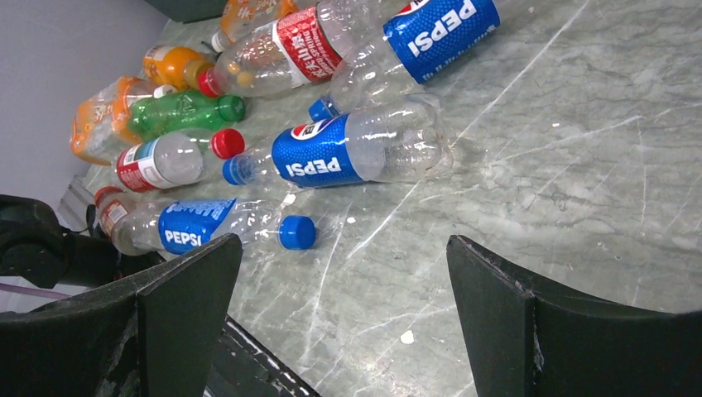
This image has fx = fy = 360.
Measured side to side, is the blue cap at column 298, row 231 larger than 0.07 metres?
no
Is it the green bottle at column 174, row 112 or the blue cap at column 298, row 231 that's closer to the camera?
the blue cap
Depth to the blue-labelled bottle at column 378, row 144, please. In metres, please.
0.255 metres
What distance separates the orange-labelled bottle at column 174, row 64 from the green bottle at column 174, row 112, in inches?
3.8 inches
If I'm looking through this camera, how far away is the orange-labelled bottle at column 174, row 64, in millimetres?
485 millimetres
